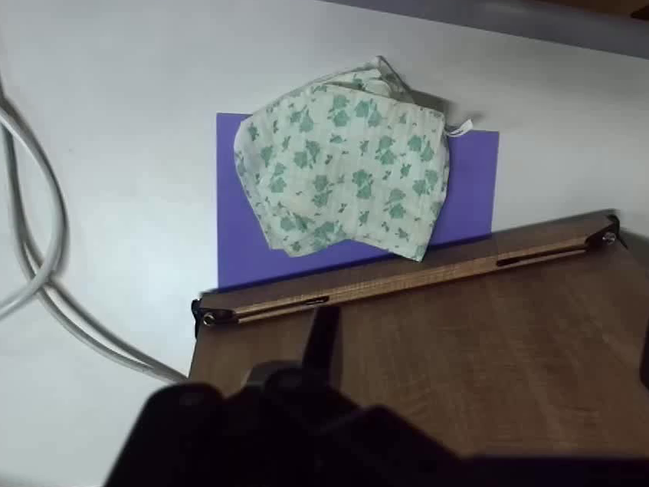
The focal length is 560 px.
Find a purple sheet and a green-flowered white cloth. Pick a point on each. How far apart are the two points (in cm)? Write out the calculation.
Purple sheet: pixel (250, 262), depth ≈ 53.2 cm
Green-flowered white cloth: pixel (342, 151), depth ≈ 48.8 cm
Difference in the image plane ≈ 13.2 cm
Depth difference = 53.2 - 48.8 = 4.4 cm
Straight-line distance = sqrt(difference in the image plane^2 + depth difference^2) = sqrt(13.2^2 + 4.4^2) = 13.9 cm
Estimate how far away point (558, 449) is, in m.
0.351
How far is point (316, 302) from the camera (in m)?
0.498
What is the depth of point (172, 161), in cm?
50.6
